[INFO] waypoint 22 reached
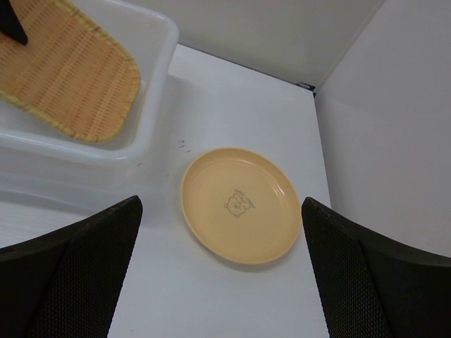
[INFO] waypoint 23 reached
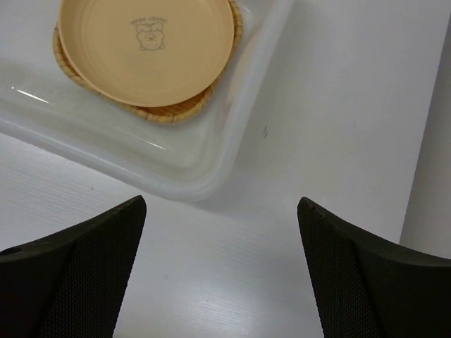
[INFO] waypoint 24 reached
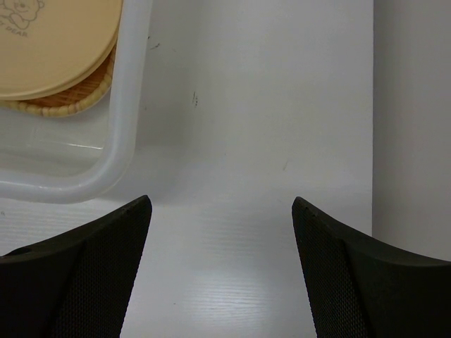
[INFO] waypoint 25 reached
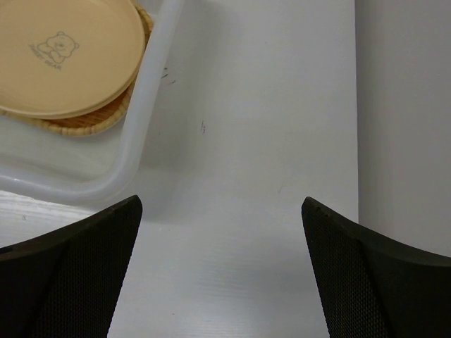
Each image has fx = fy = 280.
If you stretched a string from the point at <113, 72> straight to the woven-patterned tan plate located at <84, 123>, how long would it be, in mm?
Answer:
Measured in 3D, the distance from the point at <113, 72> to the woven-patterned tan plate located at <84, 123> is 67 mm.
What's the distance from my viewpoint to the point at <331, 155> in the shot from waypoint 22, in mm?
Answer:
The camera is separated from the point at <331, 155> in the shot from waypoint 22 by 600 mm.
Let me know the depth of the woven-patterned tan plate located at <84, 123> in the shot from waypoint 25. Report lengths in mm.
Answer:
Seen from the camera, the woven-patterned tan plate located at <84, 123> in the shot from waypoint 25 lies at a depth of 310 mm.
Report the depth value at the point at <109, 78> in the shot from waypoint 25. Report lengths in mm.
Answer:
The z-distance from the camera to the point at <109, 78> in the shot from waypoint 25 is 309 mm.
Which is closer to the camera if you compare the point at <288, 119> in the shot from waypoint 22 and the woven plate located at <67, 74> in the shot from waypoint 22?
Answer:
Between the point at <288, 119> in the shot from waypoint 22 and the woven plate located at <67, 74> in the shot from waypoint 22, the one more in the foreground is the woven plate located at <67, 74> in the shot from waypoint 22.
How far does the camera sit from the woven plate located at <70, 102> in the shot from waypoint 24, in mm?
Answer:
The camera is separated from the woven plate located at <70, 102> in the shot from waypoint 24 by 271 mm.
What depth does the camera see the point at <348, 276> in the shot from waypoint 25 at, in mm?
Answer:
The point at <348, 276> in the shot from waypoint 25 lies at roughly 89 mm from the camera.
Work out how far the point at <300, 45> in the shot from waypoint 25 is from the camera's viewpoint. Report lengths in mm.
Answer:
The point at <300, 45> in the shot from waypoint 25 lies at roughly 430 mm from the camera.
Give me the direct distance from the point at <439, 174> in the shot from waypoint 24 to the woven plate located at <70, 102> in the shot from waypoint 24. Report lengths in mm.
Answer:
From the point at <439, 174> in the shot from waypoint 24 to the woven plate located at <70, 102> in the shot from waypoint 24 it is 392 mm.
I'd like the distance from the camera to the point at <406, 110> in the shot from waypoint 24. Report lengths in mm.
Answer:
The z-distance from the camera to the point at <406, 110> in the shot from waypoint 24 is 341 mm.
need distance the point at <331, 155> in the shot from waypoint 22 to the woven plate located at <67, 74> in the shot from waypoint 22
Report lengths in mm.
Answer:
The direct distance between the point at <331, 155> in the shot from waypoint 22 and the woven plate located at <67, 74> in the shot from waypoint 22 works out to 507 mm.
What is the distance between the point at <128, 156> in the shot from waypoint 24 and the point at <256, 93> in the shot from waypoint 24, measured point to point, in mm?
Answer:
The Euclidean distance from the point at <128, 156> in the shot from waypoint 24 to the point at <256, 93> in the shot from waypoint 24 measures 196 mm.
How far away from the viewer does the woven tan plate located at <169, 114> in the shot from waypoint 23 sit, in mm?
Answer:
The woven tan plate located at <169, 114> in the shot from waypoint 23 is at a depth of 333 mm.
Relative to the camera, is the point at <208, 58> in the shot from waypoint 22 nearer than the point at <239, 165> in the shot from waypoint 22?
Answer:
Nope.
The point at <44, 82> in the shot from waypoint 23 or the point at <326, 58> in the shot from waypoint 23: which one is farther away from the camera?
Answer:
From the camera's viewpoint, the farther of the point at <44, 82> in the shot from waypoint 23 and the point at <326, 58> in the shot from waypoint 23 is the point at <326, 58> in the shot from waypoint 23.
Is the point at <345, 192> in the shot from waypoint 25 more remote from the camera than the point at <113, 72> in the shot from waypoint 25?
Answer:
Yep.
